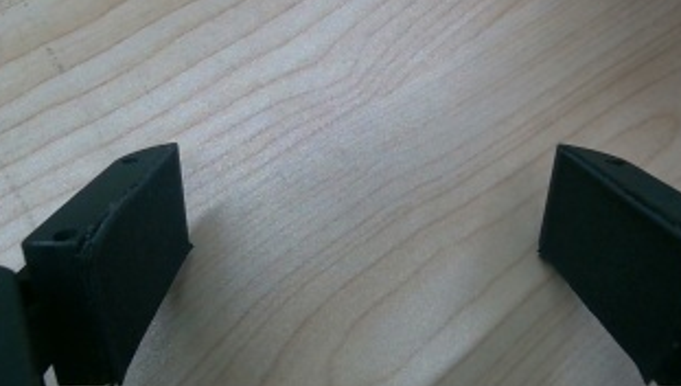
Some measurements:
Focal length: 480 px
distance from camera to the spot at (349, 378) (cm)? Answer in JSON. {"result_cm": 9.2}
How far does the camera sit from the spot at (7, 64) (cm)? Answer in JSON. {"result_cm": 11.7}
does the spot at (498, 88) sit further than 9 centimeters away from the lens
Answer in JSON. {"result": true}
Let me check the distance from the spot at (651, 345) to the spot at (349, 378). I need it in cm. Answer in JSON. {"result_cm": 5.0}
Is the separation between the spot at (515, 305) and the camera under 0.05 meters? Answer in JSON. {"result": false}
